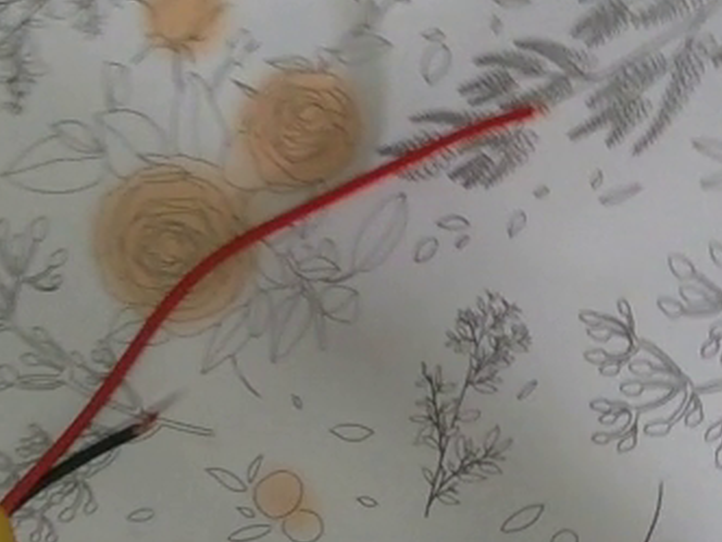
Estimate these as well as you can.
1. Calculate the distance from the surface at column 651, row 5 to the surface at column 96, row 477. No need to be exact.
0.17 meters
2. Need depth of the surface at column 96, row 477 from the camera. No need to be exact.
0.21 meters
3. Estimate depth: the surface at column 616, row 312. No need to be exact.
0.19 meters
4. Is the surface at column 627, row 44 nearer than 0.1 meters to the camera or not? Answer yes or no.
no
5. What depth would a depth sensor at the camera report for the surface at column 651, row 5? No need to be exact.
0.18 meters
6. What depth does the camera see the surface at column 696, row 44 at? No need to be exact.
0.18 meters
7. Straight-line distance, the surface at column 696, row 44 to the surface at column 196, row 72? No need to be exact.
0.11 meters
